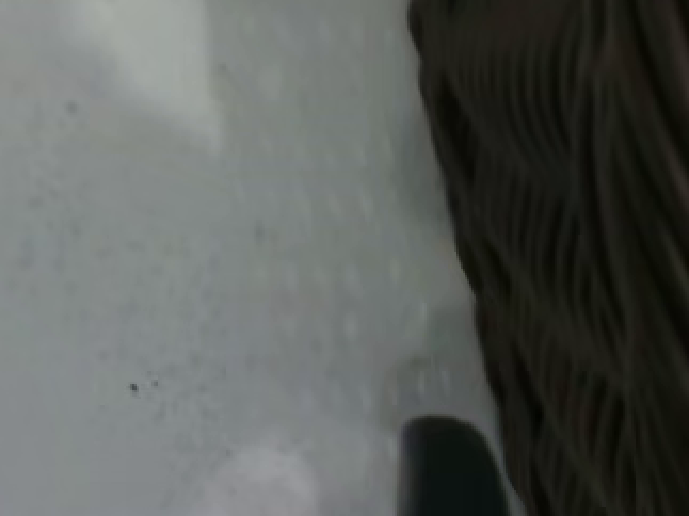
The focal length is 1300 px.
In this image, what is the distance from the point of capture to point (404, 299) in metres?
0.226

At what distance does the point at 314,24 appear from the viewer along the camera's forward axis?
0.686 ft

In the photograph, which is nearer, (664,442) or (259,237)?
(664,442)

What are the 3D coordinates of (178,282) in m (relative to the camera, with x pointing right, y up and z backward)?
(-0.027, -0.004, -0.208)

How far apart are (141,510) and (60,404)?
0.93 inches

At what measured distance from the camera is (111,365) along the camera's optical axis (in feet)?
0.678

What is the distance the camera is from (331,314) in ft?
0.726

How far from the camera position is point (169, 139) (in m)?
0.203

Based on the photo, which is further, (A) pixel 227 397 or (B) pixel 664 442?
(A) pixel 227 397

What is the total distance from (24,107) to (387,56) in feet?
0.199

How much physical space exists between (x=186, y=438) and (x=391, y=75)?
0.069 metres

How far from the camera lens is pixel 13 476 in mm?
204

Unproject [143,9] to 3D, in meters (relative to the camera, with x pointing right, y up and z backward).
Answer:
(-0.031, 0.038, -0.197)

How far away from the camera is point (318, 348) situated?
0.221 metres

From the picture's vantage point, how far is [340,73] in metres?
0.213

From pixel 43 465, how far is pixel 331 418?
1.96 inches

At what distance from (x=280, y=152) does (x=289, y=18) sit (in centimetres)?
2.2

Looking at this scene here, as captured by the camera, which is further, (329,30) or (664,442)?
(329,30)

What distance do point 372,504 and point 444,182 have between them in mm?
58

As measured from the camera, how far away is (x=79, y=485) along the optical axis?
208 millimetres

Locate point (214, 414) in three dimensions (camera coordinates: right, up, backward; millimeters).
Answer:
(-22, -26, -216)
